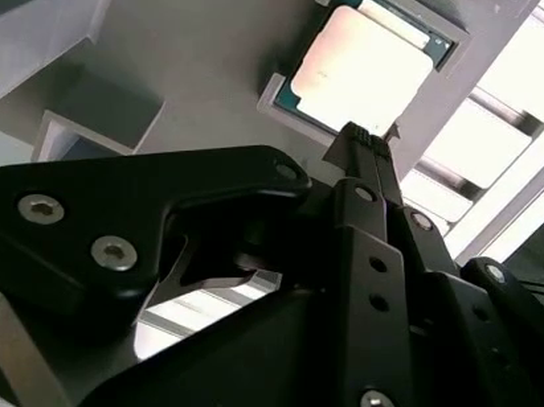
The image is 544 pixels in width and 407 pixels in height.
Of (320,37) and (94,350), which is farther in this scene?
(320,37)

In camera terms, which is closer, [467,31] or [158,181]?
[158,181]

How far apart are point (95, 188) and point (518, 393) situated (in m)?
0.075

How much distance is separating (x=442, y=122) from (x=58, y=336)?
0.598ft

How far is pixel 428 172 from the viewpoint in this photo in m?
0.239

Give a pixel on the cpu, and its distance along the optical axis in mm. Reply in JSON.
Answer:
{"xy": [367, 60], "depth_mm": 189}

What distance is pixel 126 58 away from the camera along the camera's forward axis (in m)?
0.213

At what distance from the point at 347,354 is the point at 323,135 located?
14.6 centimetres

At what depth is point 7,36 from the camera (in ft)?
0.447

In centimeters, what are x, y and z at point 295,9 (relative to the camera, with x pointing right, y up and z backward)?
(0.9, 7.3, -19.6)

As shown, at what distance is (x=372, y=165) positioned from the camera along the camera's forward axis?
0.149 metres

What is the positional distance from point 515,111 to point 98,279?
0.662 feet

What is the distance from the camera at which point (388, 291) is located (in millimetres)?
90

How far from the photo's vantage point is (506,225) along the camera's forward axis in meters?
0.250

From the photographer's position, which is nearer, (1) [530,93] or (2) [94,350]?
(2) [94,350]

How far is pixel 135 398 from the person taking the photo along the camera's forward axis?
0.063 meters

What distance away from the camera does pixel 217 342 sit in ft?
0.248

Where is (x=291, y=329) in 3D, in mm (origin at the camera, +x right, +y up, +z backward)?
(3, -20, -83)
